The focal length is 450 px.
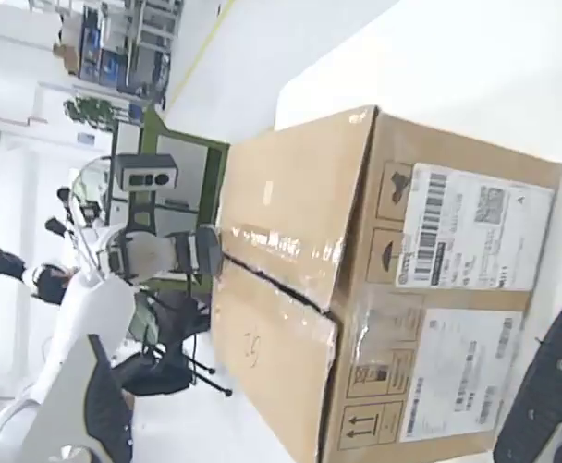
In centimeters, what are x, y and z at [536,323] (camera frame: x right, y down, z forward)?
(19.2, 6.8, 30.9)

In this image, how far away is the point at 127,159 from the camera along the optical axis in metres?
0.536

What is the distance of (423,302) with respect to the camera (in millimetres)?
283

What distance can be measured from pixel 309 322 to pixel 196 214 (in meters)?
1.845

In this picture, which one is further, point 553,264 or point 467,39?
point 467,39

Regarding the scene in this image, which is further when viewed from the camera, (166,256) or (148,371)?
(148,371)

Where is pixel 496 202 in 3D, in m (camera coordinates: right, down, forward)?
(0.146, -0.021, 0.298)

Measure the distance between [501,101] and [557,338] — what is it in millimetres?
347

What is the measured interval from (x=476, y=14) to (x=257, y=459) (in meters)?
2.333

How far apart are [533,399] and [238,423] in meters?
2.767

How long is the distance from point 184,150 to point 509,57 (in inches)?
67.47

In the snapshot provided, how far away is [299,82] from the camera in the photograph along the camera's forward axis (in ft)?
2.648

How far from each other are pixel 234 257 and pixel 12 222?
22.692ft

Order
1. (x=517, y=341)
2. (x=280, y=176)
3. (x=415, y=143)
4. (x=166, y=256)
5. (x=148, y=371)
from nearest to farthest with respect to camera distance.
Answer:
(x=415, y=143) → (x=517, y=341) → (x=280, y=176) → (x=166, y=256) → (x=148, y=371)

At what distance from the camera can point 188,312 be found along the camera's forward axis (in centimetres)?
275.2

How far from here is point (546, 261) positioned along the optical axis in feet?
1.019

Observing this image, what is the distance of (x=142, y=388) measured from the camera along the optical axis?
269.1 cm

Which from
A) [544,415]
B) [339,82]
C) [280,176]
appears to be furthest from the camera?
[339,82]

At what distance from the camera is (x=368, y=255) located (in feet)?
0.864

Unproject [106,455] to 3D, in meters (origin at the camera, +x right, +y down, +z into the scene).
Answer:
(-0.034, 0.043, 0.081)

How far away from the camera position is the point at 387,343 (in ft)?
0.904

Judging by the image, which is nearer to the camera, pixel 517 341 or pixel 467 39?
pixel 517 341

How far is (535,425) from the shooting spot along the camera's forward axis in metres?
0.074
